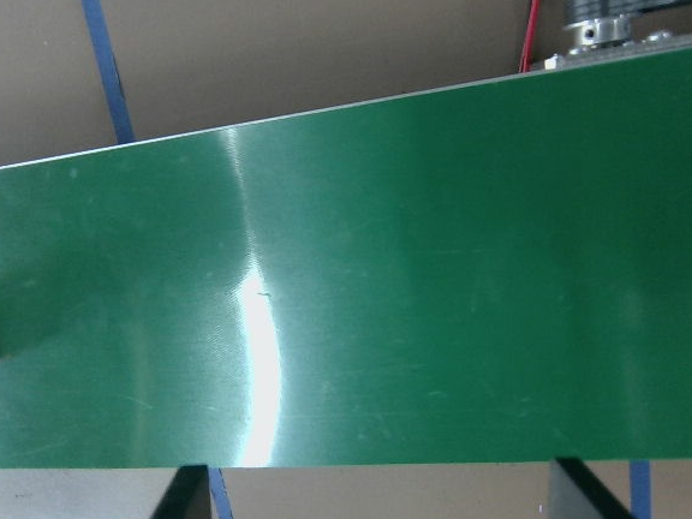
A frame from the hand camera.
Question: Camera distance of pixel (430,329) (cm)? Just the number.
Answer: 22

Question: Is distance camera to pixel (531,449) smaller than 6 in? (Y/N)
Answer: N.

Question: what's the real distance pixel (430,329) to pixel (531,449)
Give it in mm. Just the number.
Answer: 64

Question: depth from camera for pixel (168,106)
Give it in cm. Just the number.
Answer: 29

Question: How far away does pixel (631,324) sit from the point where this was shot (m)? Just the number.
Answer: 0.21

